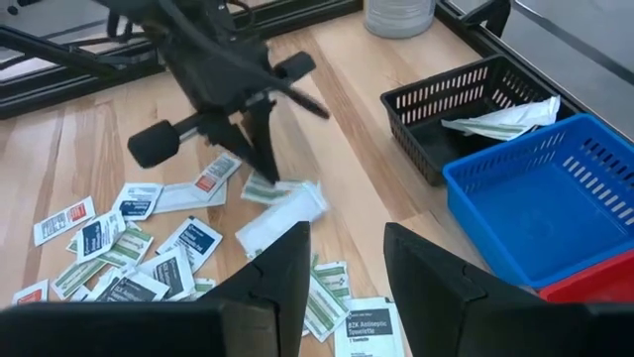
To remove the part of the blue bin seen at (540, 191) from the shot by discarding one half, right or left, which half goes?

Right

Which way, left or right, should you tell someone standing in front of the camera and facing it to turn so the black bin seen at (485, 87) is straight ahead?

Left

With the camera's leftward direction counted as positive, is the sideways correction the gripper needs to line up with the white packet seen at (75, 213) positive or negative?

Positive

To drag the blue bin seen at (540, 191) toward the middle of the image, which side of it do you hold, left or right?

Left

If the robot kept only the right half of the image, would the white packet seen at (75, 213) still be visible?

No

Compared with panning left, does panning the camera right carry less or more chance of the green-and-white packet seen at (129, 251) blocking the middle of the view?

Less

